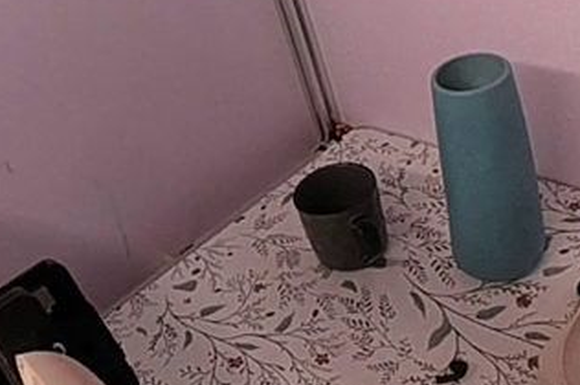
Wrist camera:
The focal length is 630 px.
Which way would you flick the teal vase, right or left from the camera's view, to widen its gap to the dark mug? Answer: right
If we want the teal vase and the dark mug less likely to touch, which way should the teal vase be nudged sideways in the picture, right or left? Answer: right
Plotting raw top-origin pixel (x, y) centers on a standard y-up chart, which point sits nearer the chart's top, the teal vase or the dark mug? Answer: the dark mug
